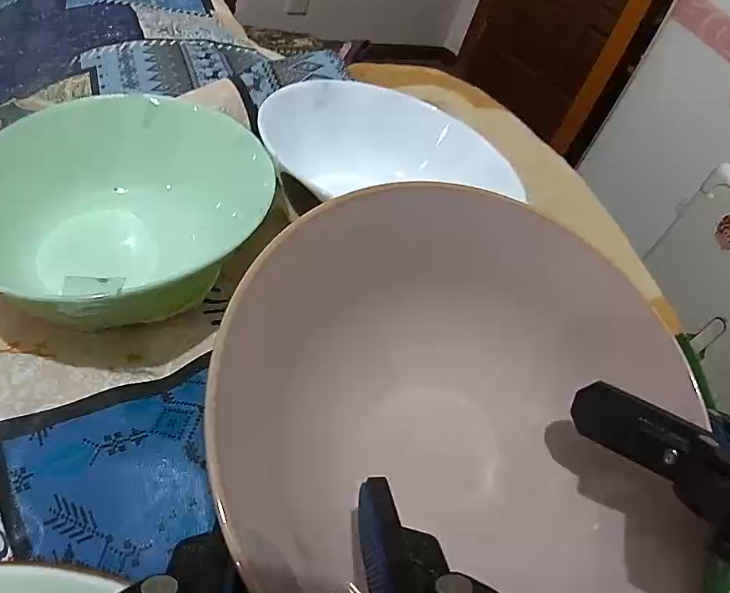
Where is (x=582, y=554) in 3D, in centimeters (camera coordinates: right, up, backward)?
(6.7, -7.2, -11.9)

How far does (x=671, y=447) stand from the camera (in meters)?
0.101

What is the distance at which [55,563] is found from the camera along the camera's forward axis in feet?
0.340

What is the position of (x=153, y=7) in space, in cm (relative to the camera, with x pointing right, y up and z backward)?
(-23.4, 35.7, -46.9)

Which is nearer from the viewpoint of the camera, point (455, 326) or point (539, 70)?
point (455, 326)

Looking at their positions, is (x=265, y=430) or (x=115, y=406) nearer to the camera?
(x=265, y=430)

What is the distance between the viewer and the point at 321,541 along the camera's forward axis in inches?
3.75

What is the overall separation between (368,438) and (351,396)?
13 millimetres

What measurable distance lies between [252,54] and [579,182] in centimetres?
32.2

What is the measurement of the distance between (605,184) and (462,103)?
0.926m

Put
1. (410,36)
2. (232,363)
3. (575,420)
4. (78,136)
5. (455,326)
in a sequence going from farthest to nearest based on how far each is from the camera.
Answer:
(410,36) > (78,136) > (455,326) > (575,420) > (232,363)

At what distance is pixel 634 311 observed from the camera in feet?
0.459

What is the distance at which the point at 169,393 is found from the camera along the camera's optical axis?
0.500ft

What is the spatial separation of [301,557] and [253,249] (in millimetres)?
149

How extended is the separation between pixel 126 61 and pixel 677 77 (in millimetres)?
1054

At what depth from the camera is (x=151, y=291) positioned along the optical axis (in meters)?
0.137

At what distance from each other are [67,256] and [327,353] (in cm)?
14.0

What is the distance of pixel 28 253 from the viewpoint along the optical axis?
0.175 meters

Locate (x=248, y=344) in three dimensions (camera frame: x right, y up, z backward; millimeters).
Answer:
(-24, -10, -97)

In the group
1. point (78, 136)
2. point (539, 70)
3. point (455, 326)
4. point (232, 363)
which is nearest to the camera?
point (232, 363)

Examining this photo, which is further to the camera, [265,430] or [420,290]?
[420,290]

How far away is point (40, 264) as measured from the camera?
177 millimetres

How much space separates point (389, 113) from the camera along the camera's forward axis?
0.273 m
